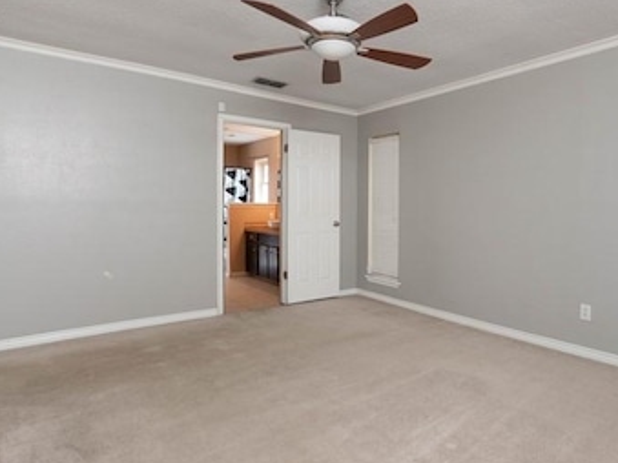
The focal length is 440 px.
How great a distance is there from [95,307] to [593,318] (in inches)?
172

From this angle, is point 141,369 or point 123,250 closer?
point 141,369

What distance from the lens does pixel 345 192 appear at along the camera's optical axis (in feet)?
19.2

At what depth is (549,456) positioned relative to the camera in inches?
80.7

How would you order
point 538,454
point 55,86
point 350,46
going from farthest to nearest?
point 55,86 → point 350,46 → point 538,454

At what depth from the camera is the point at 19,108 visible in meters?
4.12

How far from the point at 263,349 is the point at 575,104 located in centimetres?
331

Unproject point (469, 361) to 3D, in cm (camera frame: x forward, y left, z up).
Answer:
(335, -129, -102)

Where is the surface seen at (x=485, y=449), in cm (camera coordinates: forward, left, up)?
(216, -91, -109)

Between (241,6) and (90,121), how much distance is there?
7.06 feet

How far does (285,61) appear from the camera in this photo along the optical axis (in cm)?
395

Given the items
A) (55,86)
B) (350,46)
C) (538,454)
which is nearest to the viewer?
(538,454)

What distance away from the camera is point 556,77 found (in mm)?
3395

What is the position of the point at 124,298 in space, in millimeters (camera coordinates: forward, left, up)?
(4650, 1675, -609)

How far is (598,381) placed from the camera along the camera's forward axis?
283 cm

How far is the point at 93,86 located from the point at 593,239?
4.57m

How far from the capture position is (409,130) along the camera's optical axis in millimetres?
5015

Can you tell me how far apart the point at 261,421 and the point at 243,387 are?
52cm

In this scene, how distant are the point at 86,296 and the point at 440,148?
371 cm

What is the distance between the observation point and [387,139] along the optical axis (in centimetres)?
550

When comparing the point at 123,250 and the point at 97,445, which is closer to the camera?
the point at 97,445

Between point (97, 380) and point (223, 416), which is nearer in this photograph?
point (223, 416)

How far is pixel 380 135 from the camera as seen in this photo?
217 inches
